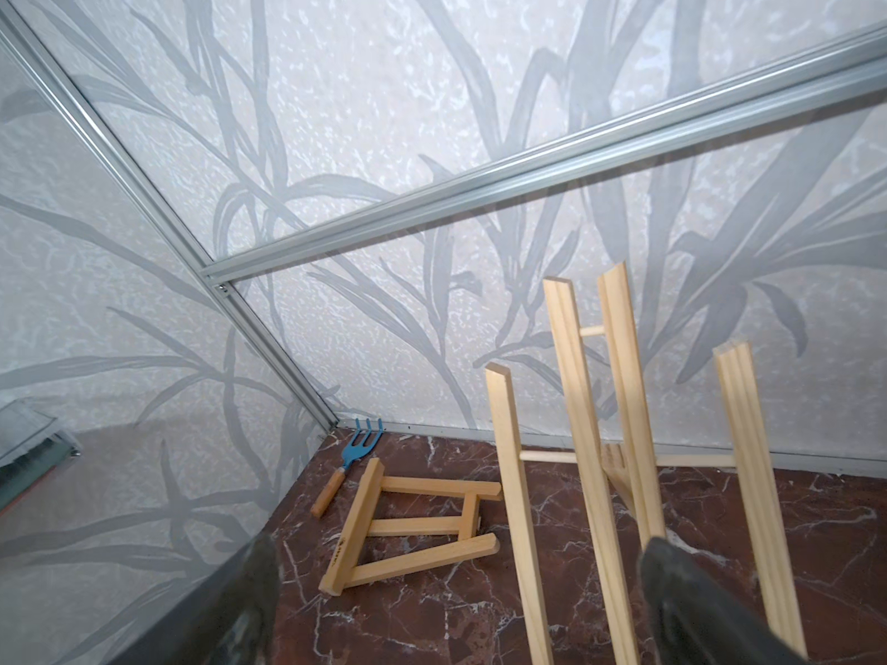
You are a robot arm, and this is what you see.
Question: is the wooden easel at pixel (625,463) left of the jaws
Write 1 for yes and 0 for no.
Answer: 0

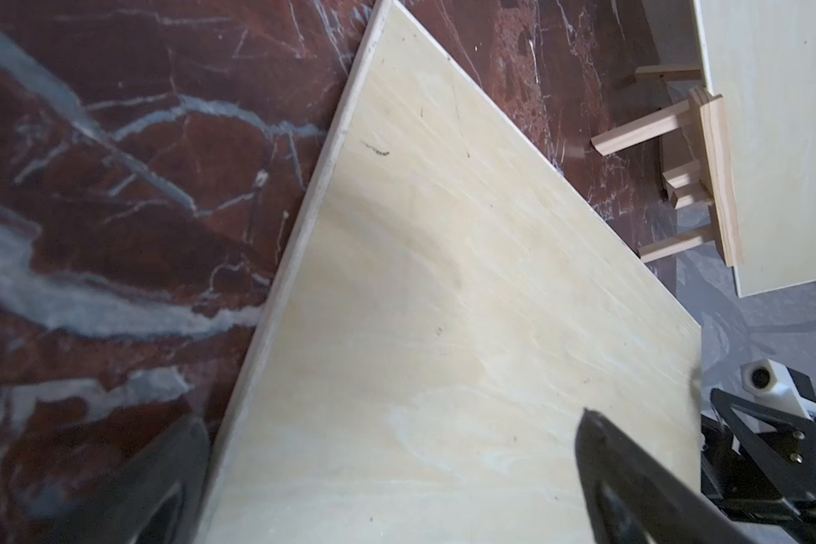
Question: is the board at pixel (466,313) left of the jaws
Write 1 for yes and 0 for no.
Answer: 0

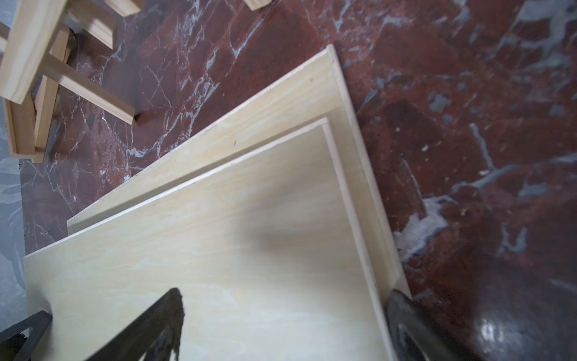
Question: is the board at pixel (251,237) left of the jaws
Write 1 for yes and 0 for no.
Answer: 1

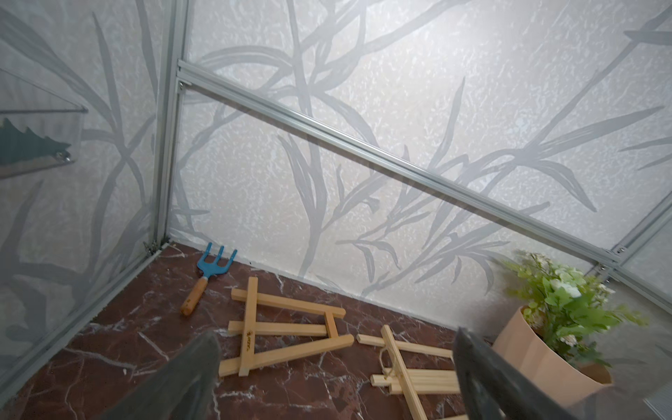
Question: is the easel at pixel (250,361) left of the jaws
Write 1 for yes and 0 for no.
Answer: 1

